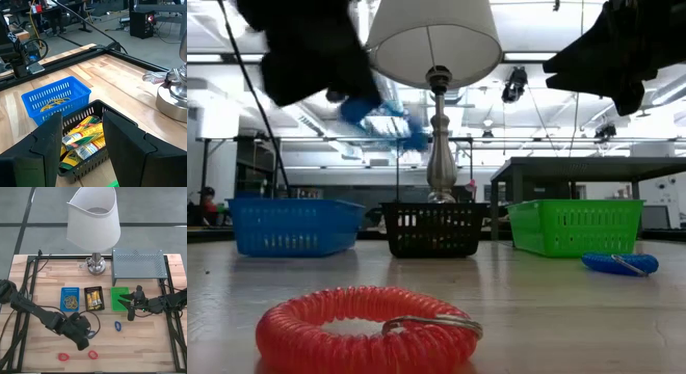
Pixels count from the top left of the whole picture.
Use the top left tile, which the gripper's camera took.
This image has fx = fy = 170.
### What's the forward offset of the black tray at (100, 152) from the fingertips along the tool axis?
13 centimeters ahead.

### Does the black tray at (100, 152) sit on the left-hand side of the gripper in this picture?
No

